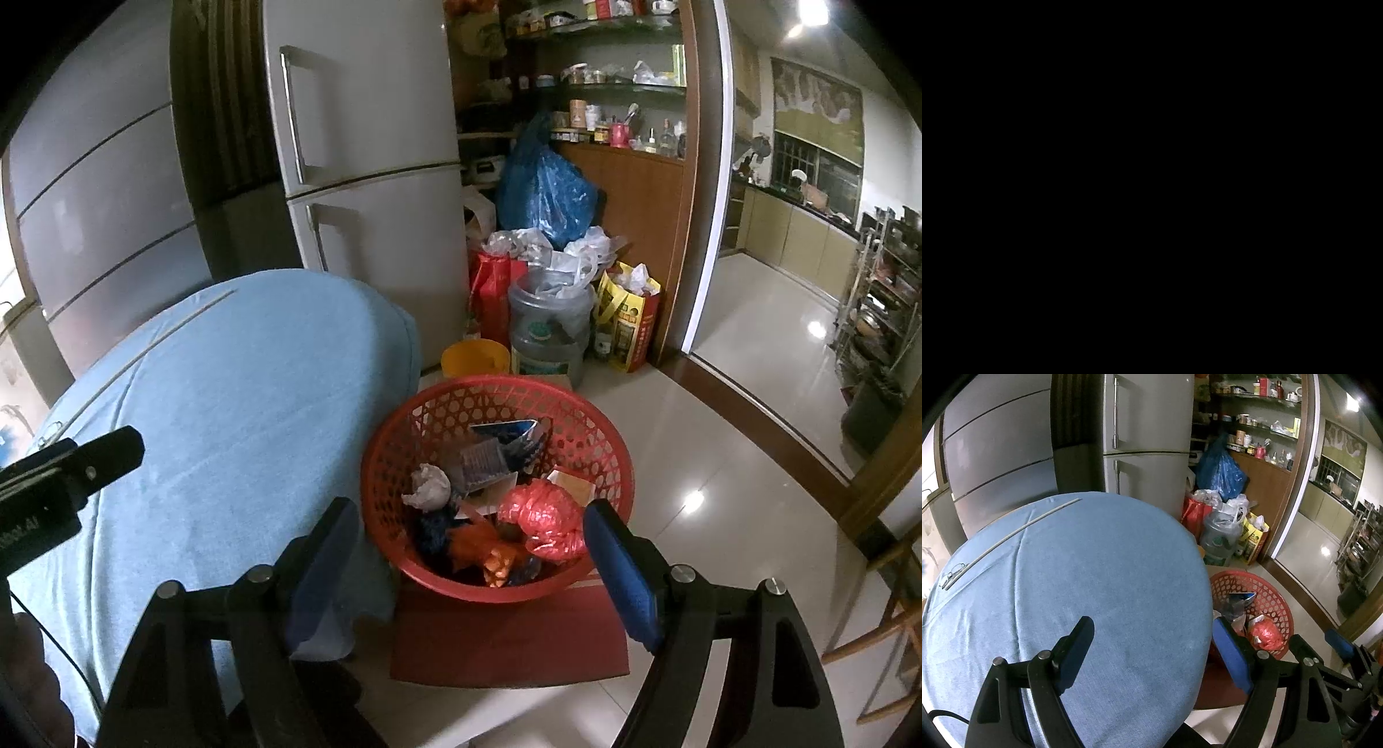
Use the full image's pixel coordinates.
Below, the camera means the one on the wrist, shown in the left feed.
1. How far is the red plastic basket at <496, 382> to the crumpled white paper at <429, 487>?
14.0 cm
2. Is the tiled floor at <721, 460> more remote from the camera than the red stool at <507, 639>? Yes or no?
Yes
3. What's the camera depth reading for the grey fridge at <369, 173>?
81.4 cm
4. What's the front-to-back distance from the orange wrapper at <490, 553> to the yellow bucket at <475, 357>, relative to the camera?
79.9 cm
